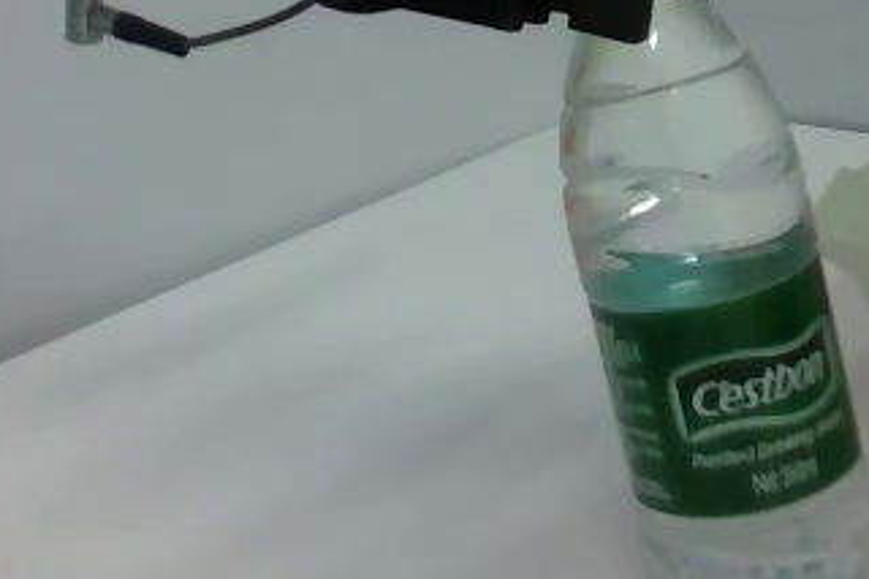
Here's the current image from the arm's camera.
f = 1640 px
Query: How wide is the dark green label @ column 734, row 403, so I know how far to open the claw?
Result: Approx. 0.056 meters.
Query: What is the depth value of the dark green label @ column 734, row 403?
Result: Approx. 0.391 meters.
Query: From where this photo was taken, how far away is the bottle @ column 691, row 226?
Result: Approx. 0.384 meters.
